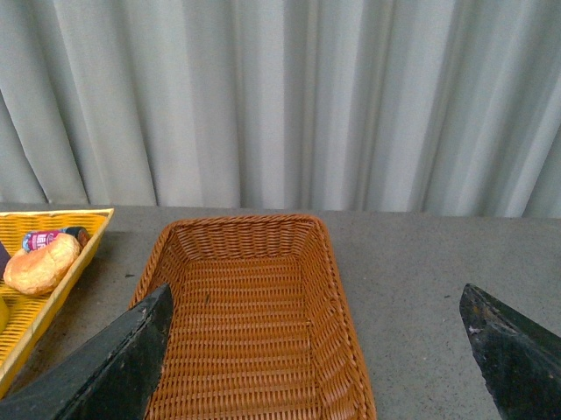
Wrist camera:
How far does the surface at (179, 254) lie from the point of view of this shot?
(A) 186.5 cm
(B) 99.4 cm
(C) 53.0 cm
(C)
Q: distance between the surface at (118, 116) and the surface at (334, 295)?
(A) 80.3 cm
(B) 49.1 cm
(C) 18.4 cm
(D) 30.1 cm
(B)
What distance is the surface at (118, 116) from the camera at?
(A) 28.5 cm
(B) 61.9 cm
(B)
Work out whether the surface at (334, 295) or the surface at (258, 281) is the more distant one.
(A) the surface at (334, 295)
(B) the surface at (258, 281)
(B)
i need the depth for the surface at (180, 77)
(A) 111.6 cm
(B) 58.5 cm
(B)
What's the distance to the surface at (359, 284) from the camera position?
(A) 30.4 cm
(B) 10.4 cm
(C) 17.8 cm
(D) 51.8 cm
(D)
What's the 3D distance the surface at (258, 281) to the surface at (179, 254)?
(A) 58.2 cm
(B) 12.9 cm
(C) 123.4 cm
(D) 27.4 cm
(B)
